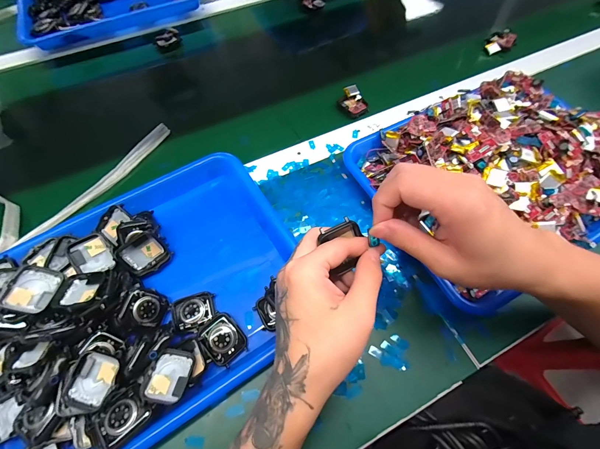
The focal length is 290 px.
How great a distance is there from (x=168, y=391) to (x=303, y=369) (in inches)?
5.70

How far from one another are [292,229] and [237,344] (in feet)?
0.463

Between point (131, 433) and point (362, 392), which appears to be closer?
point (131, 433)

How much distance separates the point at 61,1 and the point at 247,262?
637 millimetres

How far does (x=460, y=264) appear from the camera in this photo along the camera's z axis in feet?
0.655

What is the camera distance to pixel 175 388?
0.832ft

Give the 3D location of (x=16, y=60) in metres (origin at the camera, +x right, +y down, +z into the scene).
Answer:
(-0.493, -0.286, 0.503)

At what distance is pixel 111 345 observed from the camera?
27.5 cm

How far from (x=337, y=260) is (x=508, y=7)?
4.232ft

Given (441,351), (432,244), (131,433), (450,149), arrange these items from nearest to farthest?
(432,244), (131,433), (441,351), (450,149)

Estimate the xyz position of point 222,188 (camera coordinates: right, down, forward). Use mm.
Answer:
(-99, -46, 370)

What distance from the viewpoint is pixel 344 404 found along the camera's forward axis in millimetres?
272

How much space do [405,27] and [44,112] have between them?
2.472 m

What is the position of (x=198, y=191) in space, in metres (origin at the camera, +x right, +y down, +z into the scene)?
(-0.130, -0.042, 0.370)

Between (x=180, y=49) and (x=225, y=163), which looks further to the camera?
(x=180, y=49)

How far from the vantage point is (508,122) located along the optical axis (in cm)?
34.1

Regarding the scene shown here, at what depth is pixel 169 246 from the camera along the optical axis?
1.105 feet

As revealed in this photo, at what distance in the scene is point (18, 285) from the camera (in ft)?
0.880

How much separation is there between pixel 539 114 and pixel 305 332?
37.6cm

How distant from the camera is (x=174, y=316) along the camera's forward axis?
297mm

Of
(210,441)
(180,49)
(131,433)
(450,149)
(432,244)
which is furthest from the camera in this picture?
(180,49)

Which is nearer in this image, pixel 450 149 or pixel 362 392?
pixel 362 392

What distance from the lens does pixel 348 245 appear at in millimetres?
222
